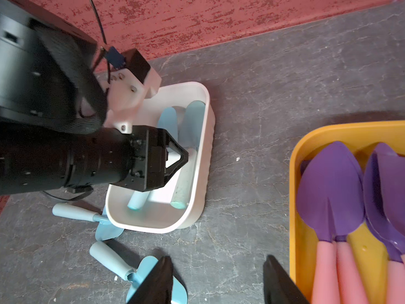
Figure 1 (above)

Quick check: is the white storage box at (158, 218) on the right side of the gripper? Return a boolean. False
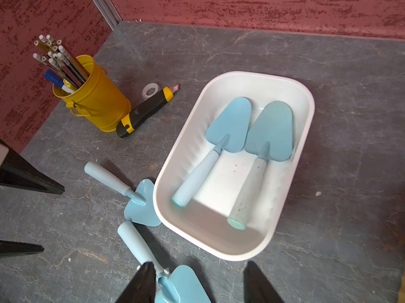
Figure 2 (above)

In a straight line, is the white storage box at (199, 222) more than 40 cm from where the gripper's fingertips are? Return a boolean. False
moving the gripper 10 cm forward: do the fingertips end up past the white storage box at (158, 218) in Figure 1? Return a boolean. False
